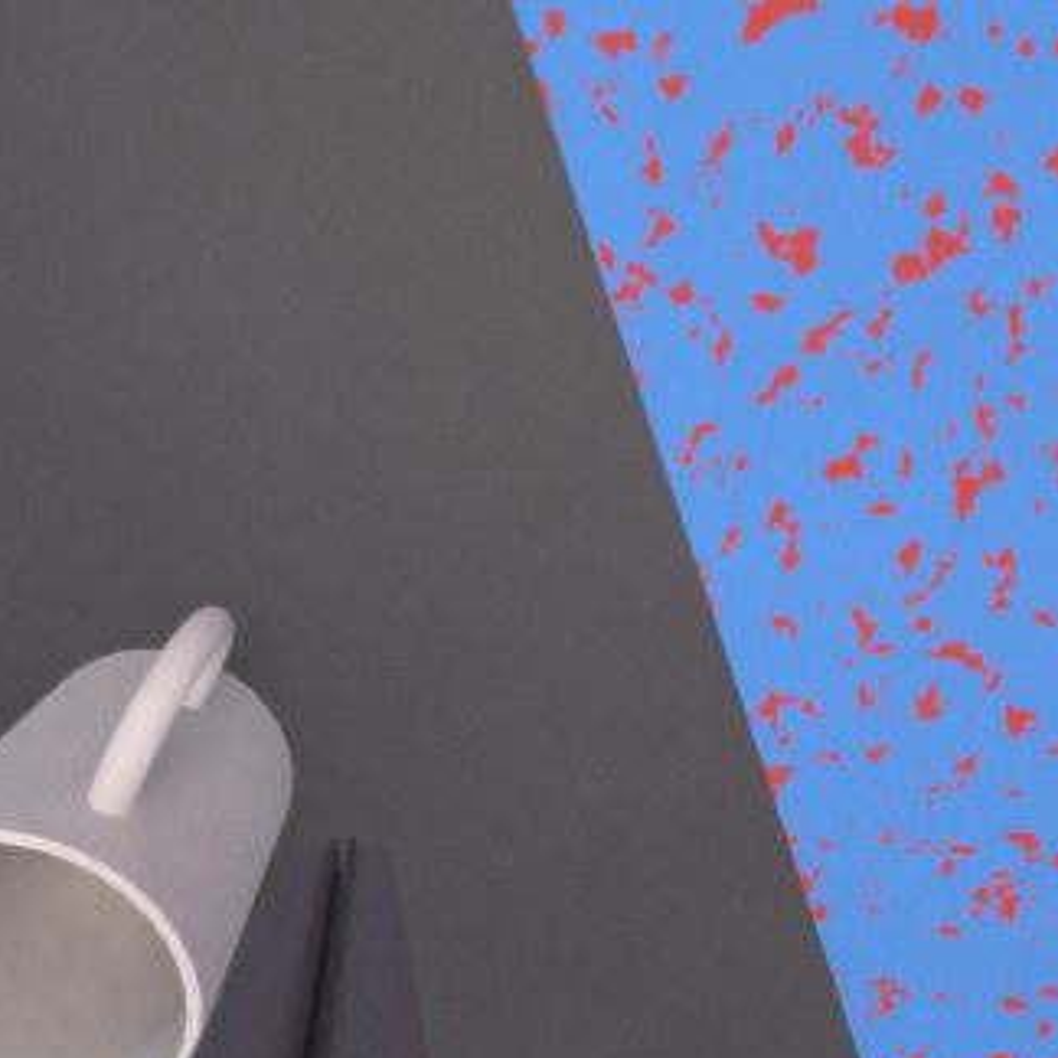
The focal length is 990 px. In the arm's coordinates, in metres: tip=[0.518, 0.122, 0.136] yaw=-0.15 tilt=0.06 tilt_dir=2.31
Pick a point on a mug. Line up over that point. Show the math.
Mug: at (37, 942)
Spot straight below the gripper: (439, 499)
Offset right in the image ≈ -0.111 m
Offset up in the image ≈ -0.114 m
Image right, in the arm's axes = (cos(yaw), sin(yaw)) = (cos(-0.15), sin(-0.15)) = (0.989, -0.149)
Image up, in the arm's axes = (-sin(yaw), cos(yaw)) = (0.149, 0.989)
Move = offset right × image right + offset up × image up = -0.111 × (0.989, -0.149) + (-0.114) × (0.149, 0.989) = (-0.127, -0.096) m
Target = tip + move = (0.518, 0.122) + (-0.127, -0.096) = (0.391, 0.026) m
Distance to move = √((-0.127)² + (-0.096)²) = 0.159 m
Lined up already (within 0.02 m)? 0.159 ≥ 0.02, so no
